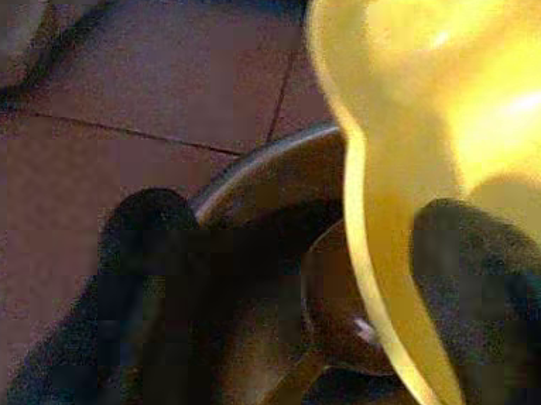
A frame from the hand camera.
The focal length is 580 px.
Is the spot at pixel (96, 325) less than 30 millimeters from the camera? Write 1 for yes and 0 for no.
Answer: 0
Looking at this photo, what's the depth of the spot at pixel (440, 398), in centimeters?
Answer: 9 centimeters.
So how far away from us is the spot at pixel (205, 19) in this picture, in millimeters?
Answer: 239 millimeters.
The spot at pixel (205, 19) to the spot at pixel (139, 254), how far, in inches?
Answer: 7 inches.
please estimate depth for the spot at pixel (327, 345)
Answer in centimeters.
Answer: 12 centimeters.
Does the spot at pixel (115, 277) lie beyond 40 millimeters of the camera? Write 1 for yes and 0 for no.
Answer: 1
